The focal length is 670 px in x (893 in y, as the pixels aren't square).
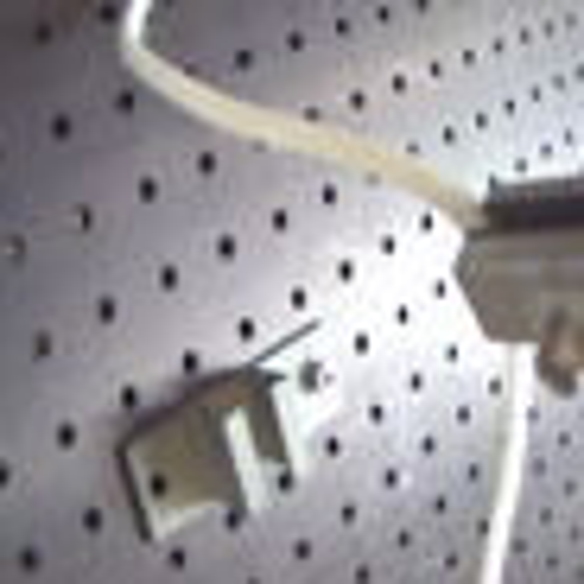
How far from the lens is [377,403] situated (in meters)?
0.288

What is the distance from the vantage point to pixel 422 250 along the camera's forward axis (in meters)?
0.299

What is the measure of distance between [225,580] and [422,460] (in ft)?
0.341

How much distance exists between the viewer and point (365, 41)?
279 millimetres

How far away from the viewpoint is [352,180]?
27.7 centimetres

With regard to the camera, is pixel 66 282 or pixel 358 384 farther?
pixel 358 384

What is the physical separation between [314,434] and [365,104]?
10.7 cm

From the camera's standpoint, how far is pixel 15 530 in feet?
0.684

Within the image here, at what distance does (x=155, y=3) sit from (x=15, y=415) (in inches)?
4.68

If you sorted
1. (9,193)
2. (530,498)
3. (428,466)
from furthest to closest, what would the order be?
(530,498) → (428,466) → (9,193)

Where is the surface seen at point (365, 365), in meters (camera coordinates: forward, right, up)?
(0.283, 0.031, -0.023)

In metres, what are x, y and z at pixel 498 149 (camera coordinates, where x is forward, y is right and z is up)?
(0.326, 0.105, 0.055)

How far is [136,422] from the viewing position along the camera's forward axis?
23.1cm

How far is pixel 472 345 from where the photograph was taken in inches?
12.54

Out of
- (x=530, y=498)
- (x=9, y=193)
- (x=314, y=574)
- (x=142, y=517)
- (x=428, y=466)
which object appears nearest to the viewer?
(x=9, y=193)

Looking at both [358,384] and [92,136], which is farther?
[358,384]

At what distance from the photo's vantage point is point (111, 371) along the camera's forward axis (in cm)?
22.6

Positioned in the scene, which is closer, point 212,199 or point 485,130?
point 212,199

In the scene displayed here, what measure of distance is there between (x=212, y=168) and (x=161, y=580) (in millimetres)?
117

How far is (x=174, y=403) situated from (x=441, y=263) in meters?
0.136

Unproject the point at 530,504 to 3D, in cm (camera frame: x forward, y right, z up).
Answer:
(34.8, 13.1, -9.0)

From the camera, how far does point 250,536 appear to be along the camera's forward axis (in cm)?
25.6

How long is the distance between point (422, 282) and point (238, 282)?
9.3 centimetres
